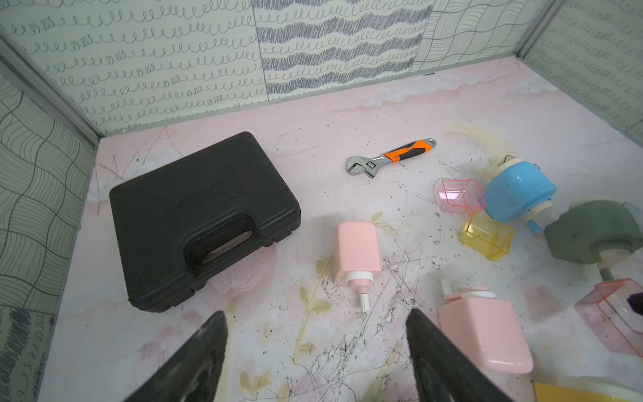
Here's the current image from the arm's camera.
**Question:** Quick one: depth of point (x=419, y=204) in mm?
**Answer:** 406 millimetres

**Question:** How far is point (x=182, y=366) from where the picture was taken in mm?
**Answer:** 66 millimetres

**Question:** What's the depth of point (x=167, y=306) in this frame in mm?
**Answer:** 296 millimetres

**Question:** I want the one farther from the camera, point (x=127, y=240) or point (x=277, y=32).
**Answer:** point (x=277, y=32)

